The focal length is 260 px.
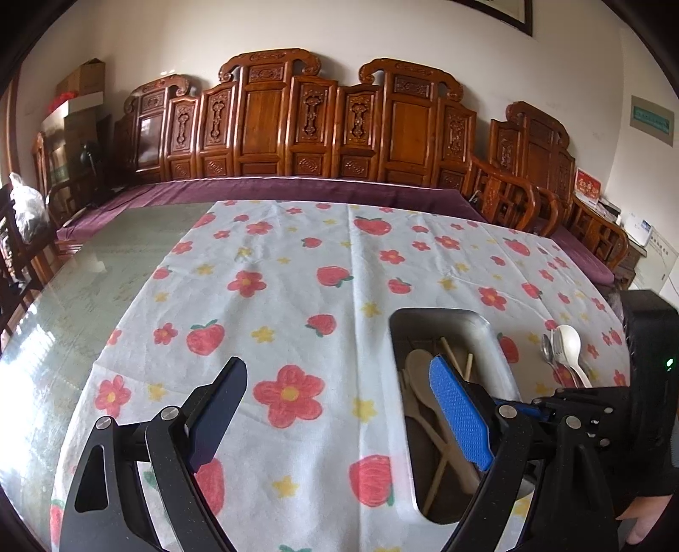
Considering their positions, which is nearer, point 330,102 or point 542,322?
point 542,322

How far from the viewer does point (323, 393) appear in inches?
9.61

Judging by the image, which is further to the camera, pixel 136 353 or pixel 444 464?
pixel 136 353

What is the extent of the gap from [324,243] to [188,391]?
1.081 feet

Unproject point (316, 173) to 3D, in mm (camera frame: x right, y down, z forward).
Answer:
(-109, -552, 1158)

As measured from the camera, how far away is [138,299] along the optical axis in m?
0.313

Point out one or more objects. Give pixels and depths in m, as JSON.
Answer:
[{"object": "metal tray", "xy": [488, 327], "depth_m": 0.256}, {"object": "desk", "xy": [263, 306], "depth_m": 0.329}]

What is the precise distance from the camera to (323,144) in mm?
1089

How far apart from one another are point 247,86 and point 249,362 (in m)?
1.316

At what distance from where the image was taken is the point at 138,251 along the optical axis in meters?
0.411

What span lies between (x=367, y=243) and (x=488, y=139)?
3.962 ft

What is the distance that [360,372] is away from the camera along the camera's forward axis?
0.266 m

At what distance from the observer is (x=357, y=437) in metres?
0.210

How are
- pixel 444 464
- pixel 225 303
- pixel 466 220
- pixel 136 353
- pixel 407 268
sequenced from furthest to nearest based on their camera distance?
pixel 466 220 → pixel 407 268 → pixel 225 303 → pixel 136 353 → pixel 444 464

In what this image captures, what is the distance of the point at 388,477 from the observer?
0.180m

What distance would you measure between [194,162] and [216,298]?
118.4 cm

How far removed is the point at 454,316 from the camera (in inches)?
10.79

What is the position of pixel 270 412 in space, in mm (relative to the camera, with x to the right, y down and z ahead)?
(-65, 117, 222)
